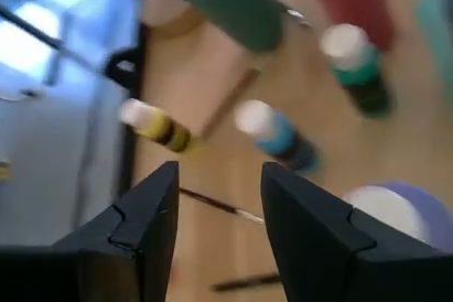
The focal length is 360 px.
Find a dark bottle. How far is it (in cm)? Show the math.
Pixel: (348, 49)
Opposite edges: (340, 80), (378, 60)
Size in the image = sqrt((378 - 340)^2 + (80 - 60)^2) = 43 px
Physical size: about 3.0 cm
Depth = focal length * physical size / size in the image = 360 * 3.0 / 43 = 25.1 cm
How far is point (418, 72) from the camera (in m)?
0.31
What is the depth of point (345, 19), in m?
0.30
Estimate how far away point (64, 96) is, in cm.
258.8
